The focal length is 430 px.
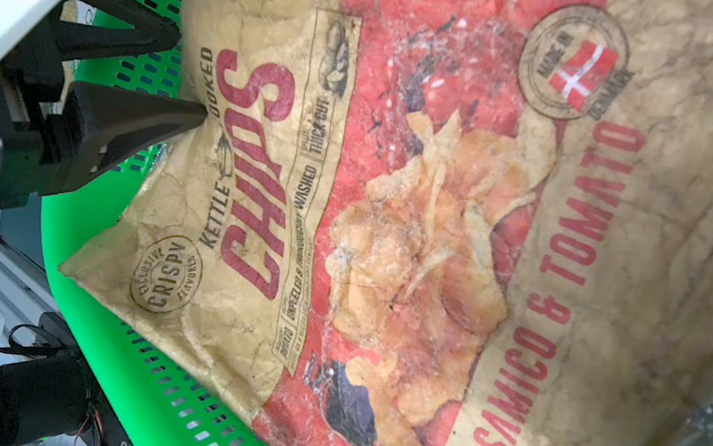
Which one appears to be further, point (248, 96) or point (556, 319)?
point (248, 96)

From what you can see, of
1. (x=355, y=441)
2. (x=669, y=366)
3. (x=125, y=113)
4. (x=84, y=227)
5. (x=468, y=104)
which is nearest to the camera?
(x=669, y=366)

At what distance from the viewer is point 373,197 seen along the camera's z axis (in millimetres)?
182

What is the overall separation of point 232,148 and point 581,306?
0.173 meters

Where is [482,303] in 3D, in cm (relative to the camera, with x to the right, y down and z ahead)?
(4.6, 2.7, 15.7)

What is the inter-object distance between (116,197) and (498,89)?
0.790ft

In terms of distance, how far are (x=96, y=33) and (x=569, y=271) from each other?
8.85 inches

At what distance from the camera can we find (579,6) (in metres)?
0.138

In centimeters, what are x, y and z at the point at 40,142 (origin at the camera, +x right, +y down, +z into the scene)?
(-13.7, -3.2, 18.7)

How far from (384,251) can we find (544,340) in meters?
0.066

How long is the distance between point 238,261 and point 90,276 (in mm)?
89

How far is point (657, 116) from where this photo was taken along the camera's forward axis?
0.128 meters

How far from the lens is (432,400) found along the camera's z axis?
0.167 metres

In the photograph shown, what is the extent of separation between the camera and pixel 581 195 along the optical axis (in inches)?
5.50

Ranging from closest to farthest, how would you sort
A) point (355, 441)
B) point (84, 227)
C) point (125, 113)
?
1. point (355, 441)
2. point (125, 113)
3. point (84, 227)

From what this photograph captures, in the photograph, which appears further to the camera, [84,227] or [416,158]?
[84,227]

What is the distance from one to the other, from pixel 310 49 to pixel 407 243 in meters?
0.088

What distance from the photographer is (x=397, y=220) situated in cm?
17.6

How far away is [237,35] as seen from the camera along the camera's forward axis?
0.211 metres

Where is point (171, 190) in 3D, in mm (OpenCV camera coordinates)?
(-107, -17, 250)

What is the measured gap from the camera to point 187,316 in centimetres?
22.8

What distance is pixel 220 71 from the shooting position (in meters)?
0.221
